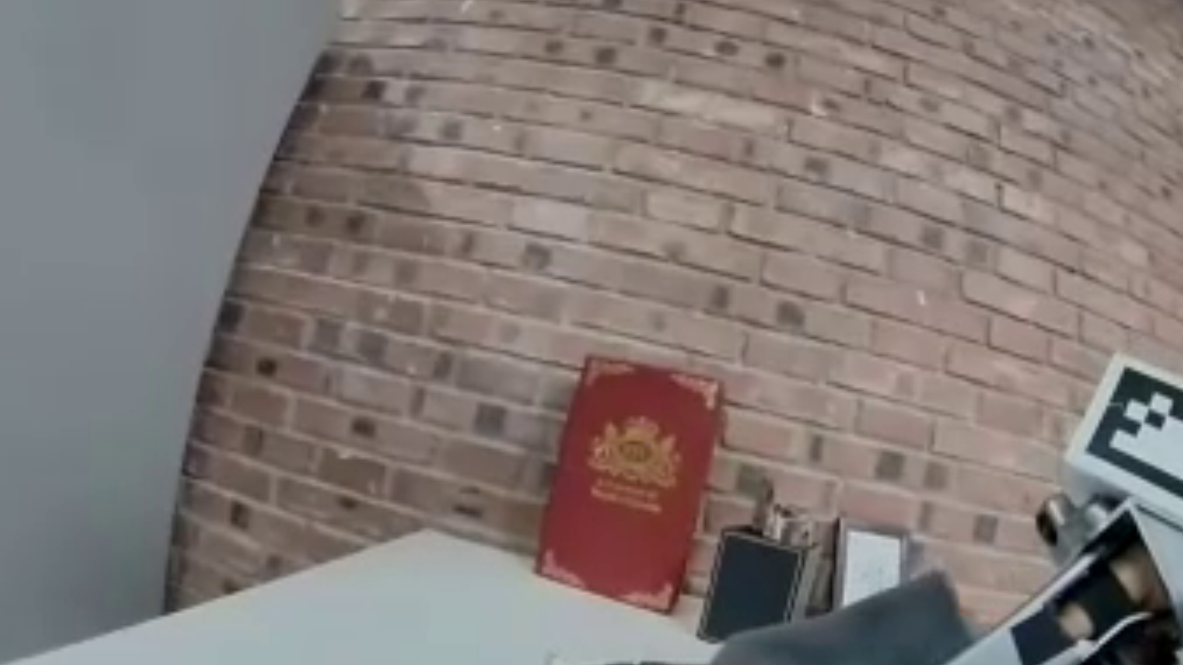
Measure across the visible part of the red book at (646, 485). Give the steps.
True size: about 17.4 cm
Edge pixels: (559, 465), (702, 499)
Size in pixels = sqrt((702 - 559)^2 + (499 - 465)^2) = 147 px
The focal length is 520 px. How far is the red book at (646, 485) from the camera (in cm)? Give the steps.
Distance = focal length * true size / size in pixels = 520 * 17.4 / 147 = 61.6 cm
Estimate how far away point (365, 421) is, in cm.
70.1
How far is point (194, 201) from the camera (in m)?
0.534
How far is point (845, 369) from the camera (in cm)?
71.9
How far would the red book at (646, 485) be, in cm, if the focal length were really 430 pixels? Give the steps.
Distance = focal length * true size / size in pixels = 430 * 17.4 / 147 = 50.9 cm
